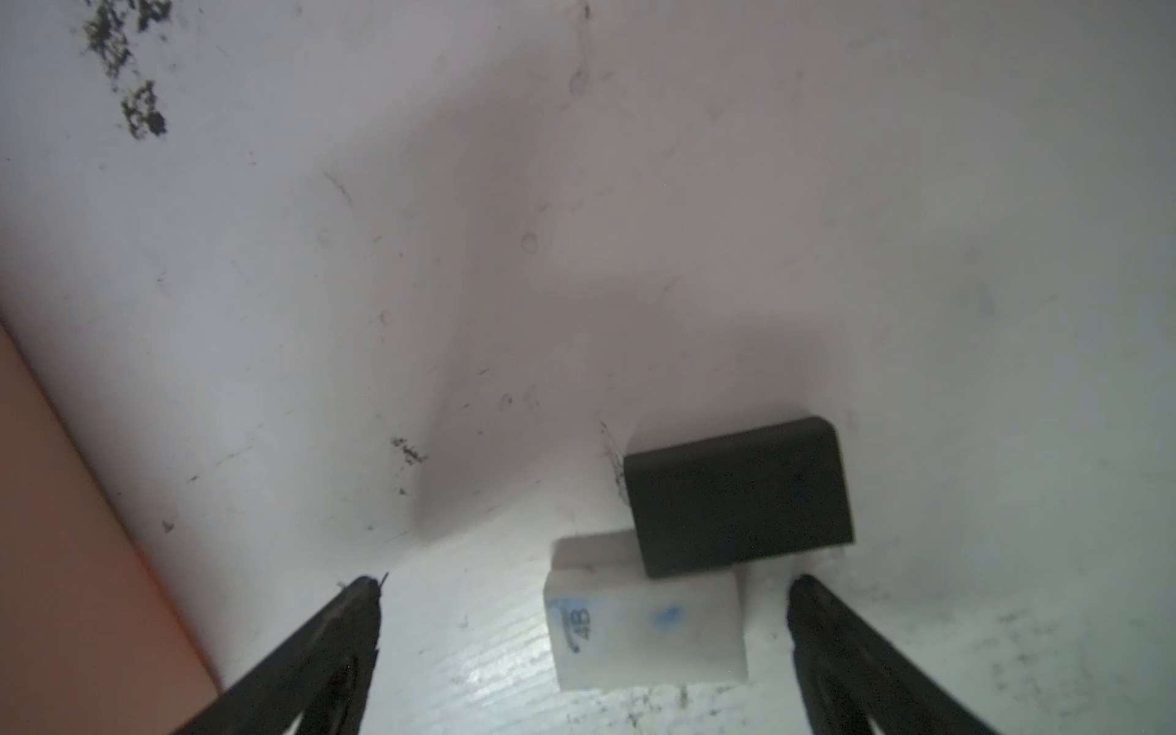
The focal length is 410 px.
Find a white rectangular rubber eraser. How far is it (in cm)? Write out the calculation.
Pixel: (643, 628)
Edge pixels: (549, 631), (741, 618)
Apparent size = sqrt((741 - 549)**2 + (631 - 618)**2) = 192 px
Actual size ~ 4.4 cm
Depth = focal length * actual size / apparent size = 410 * 4.4 / 192 = 9.4 cm
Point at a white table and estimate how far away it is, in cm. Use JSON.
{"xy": [637, 190], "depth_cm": 9.2}
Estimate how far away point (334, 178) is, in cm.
9.9
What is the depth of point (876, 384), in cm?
9.1
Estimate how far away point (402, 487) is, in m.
0.107
